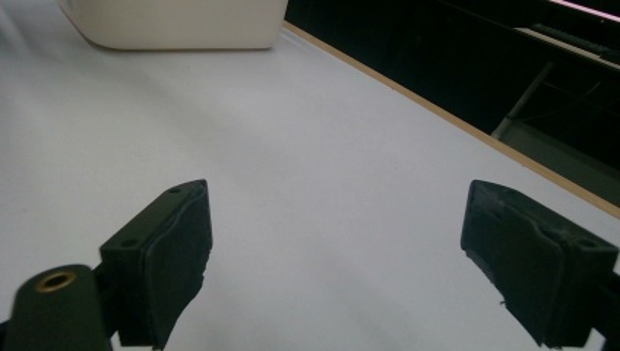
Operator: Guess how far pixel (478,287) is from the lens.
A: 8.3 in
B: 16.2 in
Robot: A
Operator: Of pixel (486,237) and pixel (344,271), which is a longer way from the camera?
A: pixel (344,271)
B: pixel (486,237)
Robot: A
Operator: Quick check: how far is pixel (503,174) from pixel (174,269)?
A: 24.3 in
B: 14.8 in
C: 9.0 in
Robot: B
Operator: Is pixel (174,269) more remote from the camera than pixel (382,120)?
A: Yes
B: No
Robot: B
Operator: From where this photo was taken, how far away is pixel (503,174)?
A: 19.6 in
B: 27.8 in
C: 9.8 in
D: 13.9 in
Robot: D
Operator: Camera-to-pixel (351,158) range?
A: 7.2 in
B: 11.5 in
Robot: B
